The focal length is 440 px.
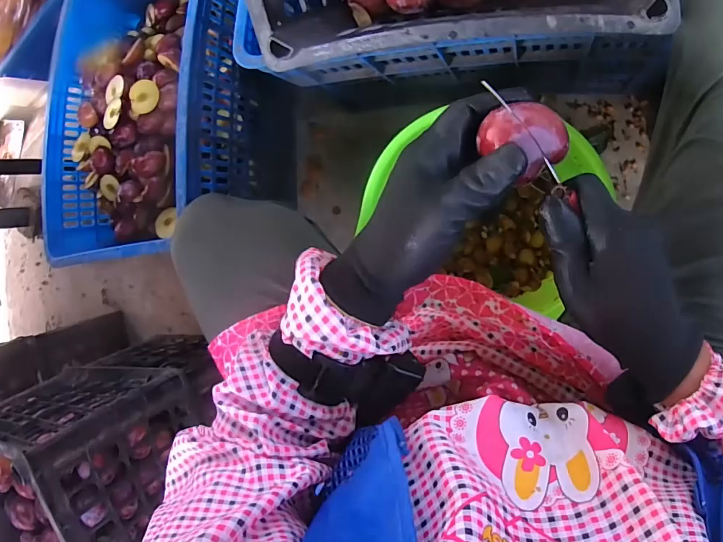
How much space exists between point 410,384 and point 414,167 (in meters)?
0.159

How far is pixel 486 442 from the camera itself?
0.829 feet

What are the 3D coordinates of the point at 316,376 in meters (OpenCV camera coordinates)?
(-0.032, 0.071, 0.298)

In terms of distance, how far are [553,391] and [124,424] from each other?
0.486m

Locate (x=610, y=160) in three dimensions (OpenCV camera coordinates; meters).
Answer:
(0.381, -0.186, 0.603)

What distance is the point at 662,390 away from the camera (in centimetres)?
22.7

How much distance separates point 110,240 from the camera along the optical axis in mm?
753

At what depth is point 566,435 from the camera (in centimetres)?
24.9

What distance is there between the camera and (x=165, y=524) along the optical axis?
235 mm

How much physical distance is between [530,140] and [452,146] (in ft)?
0.155

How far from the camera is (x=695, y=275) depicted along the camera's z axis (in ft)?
0.797

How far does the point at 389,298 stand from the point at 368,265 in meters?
0.034

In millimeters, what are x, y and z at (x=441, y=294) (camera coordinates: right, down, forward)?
(80, 23, 438)

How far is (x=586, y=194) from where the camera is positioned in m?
0.235

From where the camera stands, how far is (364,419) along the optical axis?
332mm

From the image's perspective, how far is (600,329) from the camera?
9.19 inches

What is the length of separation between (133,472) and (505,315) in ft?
1.604
